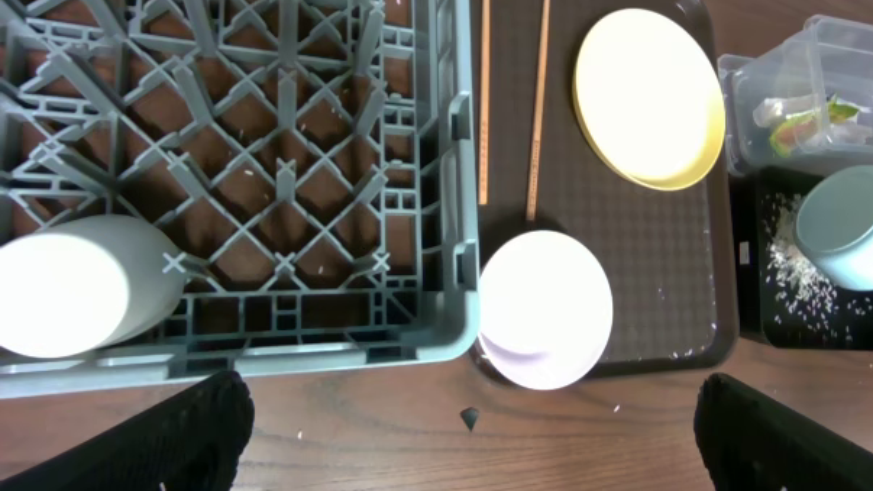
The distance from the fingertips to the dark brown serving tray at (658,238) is 416 mm.
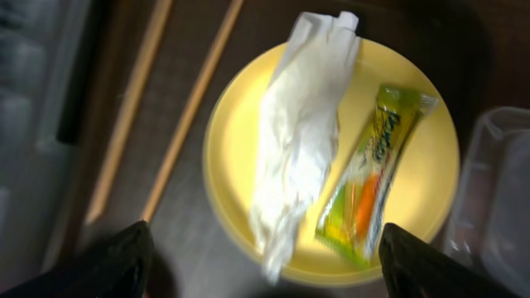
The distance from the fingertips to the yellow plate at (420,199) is 163 mm.
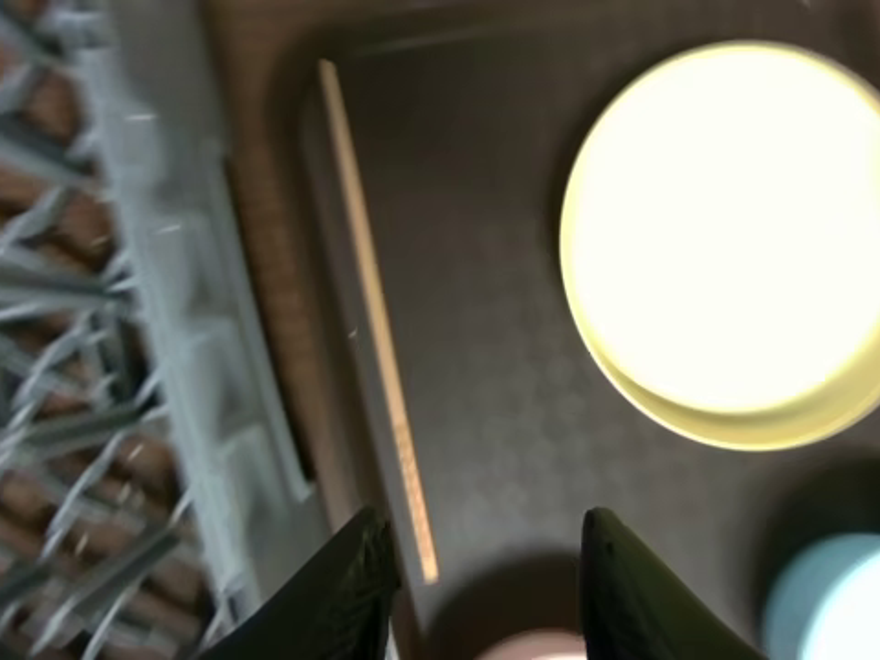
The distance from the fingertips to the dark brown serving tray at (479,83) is 234 mm.
